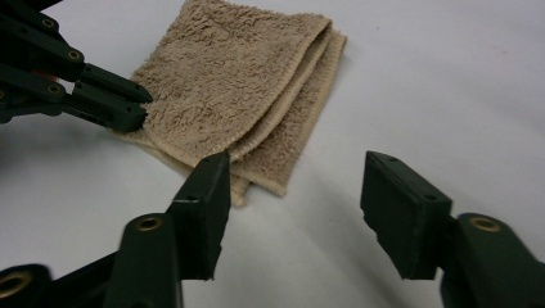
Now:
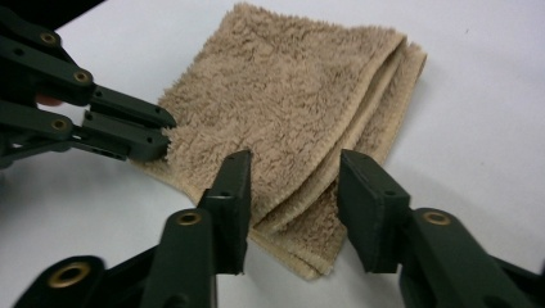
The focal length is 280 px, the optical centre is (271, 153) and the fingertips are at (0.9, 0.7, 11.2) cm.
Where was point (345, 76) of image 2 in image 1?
[286, 49]
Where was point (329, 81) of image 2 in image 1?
[274, 55]
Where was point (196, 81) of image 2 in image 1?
[164, 64]
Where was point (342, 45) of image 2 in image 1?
[285, 29]
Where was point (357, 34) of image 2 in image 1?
[296, 20]
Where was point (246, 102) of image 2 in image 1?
[207, 75]
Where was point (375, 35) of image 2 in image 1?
[309, 20]
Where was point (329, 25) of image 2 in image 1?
[274, 13]
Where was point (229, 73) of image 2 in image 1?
[193, 56]
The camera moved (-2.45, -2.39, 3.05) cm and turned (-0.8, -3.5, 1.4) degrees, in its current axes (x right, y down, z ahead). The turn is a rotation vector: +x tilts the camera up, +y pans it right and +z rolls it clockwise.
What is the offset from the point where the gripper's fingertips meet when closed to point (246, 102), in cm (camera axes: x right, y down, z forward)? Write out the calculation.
In image 1: (207, 75)
Lens distortion: small
Without the rotation = (207, 75) rotated by (0.8, 3.5, -1.4) degrees = (223, 73)
Shift in y = 73 - 102 = -29 px
Pixels from centre = 73 - 153 = -80 px
Depth = (focal length * move down - pixels from centre * move ahead) / shift = (280 * (-2.39) - (-80) * 3.05) / (-29) = (-669.2 - (-244)) / (-29) = -425.2 / (-29) = 14.7 cm
Right of the camera = (x - centre x) * depth / focal length = (246 - 271) * 14.7 / 280 = -1.3 cm
Down from the camera = (y - centre y) * depth / focal length = (102 - 153) * 14.7 / 280 = -2.7 cm
From the fingertips = (right, down, depth) - fingertips = (-1.3, -2.7, 14.7) - (0.9, 0.7, 11.2) = (-2.2, -3.4, 3.5) cm
Between the fingers? no
